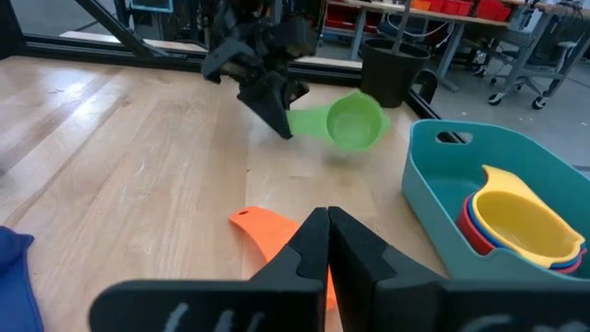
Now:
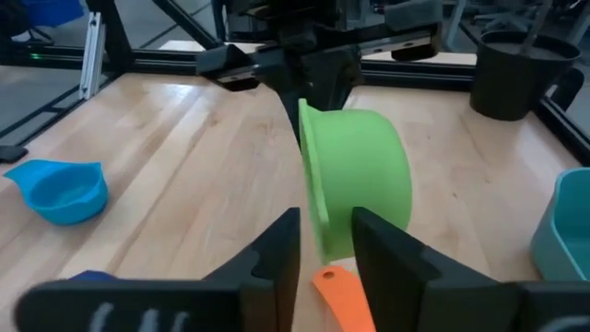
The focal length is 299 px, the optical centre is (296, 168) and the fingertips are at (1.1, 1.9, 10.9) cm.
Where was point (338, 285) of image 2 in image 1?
[254, 219]
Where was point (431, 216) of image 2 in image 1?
[330, 171]
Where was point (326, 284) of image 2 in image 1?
[243, 219]
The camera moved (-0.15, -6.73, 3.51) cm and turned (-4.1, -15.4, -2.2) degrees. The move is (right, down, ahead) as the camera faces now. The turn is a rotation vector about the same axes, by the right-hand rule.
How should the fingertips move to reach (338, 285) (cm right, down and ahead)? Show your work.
Same point in image 1: (254, 219)
Lens distortion: small
Corrected for the turn = (254, 219) rotated by (4.1, 15.4, 2.2) degrees = (333, 197)
Disparity in y = 197 - 285 = -88 px
Pixels from centre = 197 - 168 = 29 px
Depth = (focal length · move down - pixels from centre · move ahead) / disparity = (299 · (-6.73) - 29 · 3.51) / (-88) = (-2012.27 - 101.79) / (-88) = -2114.06 / (-88) = 24.0 cm
Right of the camera = (x - centre x) · depth / focal length = (338 - 296) · 24.0 / 299 = 3.4 cm
Down from the camera = (y - centre y) · depth / focal length = (285 - 168) · 24.0 / 299 = 9.4 cm
Offset = (right, down, depth) - fingertips = (3.4, 9.4, 24.0) - (1.1, 1.9, 10.9) = (2.3, 7.5, 13.1) cm
Between the fingers? no
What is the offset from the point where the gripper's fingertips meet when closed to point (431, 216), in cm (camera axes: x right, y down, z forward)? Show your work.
Same point in image 1: (330, 171)
Lens distortion: small
Corrected for the turn = (330, 171) rotated by (4.1, 15.4, 2.2) degrees = (417, 152)
Disparity in y = 152 - 216 = -64 px
Pixels from centre = 152 - 168 = -16 px
Depth = (focal length · move down - pixels from centre · move ahead) / disparity = (299 · (-6.73) - (-16) · 3.51) / (-64) = (-2012.27 - (-56.16)) / (-64) = -1956.11 / (-64) = 30.6 cm
Right of the camera = (x - centre x) · depth / focal length = (431 - 296) · 30.6 / 299 = 13.8 cm
Down from the camera = (y - centre y) · depth / focal length = (216 - 168) · 30.6 / 299 = 4.9 cm
Offset = (right, down, depth) - fingertips = (13.8, 4.9, 30.6) - (1.1, 1.9, 10.9) = (12.7, 3.0, 19.7) cm
Between the fingers? no
